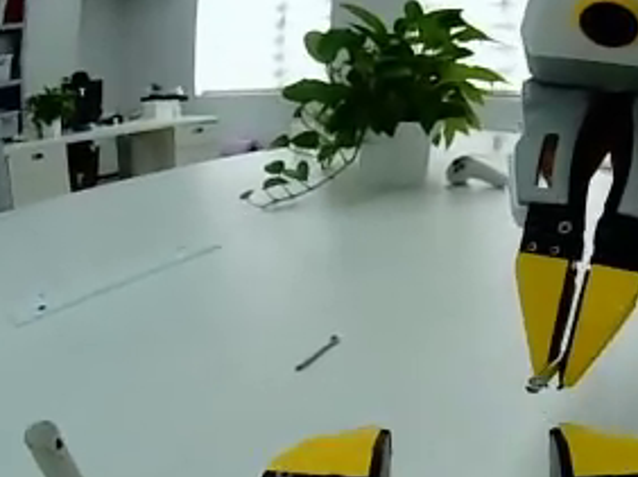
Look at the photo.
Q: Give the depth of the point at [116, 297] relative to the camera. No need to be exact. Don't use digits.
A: Forty-eight centimetres.
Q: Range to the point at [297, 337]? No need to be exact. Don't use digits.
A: Thirty-nine centimetres.
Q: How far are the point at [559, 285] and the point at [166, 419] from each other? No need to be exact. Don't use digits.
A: Twenty-six centimetres.
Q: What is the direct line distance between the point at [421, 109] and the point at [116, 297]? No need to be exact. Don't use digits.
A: Sixty centimetres.
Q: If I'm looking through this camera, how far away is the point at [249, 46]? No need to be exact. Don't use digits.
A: Three hundred seventy-one centimetres.
